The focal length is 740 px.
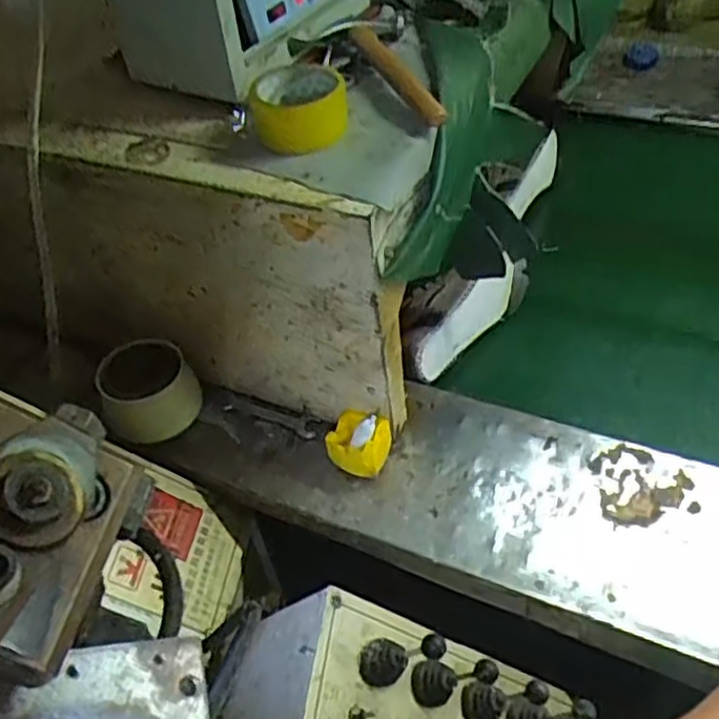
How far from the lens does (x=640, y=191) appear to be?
1412mm

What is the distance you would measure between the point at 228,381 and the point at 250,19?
44.2cm

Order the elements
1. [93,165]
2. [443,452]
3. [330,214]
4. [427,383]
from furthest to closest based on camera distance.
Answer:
[427,383]
[443,452]
[93,165]
[330,214]

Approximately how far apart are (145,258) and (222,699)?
0.488 m

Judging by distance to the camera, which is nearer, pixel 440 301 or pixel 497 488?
pixel 497 488

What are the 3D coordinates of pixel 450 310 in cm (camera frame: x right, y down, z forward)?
(12.4, -6.7, 100.2)

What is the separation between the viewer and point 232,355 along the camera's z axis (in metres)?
0.933

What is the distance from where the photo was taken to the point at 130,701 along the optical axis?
14.03 inches

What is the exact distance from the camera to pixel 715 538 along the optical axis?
2.607ft

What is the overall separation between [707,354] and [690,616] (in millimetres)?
400

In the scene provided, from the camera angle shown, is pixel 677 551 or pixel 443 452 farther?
pixel 443 452

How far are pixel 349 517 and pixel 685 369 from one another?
0.516m

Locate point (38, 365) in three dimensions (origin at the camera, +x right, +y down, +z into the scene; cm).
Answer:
(-45.8, 0.8, 105.0)

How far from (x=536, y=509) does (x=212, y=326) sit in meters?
0.440

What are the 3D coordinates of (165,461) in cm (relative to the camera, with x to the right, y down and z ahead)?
(-24.4, 12.9, 92.6)

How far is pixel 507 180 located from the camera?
1219mm

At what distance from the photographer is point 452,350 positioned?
3.359ft

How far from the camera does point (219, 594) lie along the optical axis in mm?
871

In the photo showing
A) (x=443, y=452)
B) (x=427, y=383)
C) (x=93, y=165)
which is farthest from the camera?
(x=427, y=383)

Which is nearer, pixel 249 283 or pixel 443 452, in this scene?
pixel 249 283

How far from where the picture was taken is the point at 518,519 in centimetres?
83.4

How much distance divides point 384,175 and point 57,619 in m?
0.561

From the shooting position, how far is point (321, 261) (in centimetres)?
73.3
